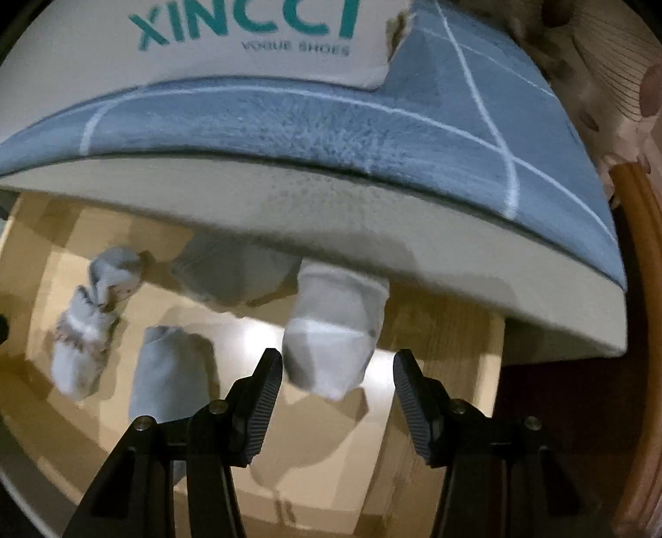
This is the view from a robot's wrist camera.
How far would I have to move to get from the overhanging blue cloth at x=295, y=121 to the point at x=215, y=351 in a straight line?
The distance from the overhanging blue cloth at x=295, y=121 to the point at x=215, y=351 is 16.0 centimetres.

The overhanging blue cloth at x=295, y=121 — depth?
The camera's distance to the overhanging blue cloth at x=295, y=121 comes out to 5.5 centimetres.

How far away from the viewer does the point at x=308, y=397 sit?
Seen from the camera, the point at x=308, y=397 lies at a depth of 16.4 centimetres.

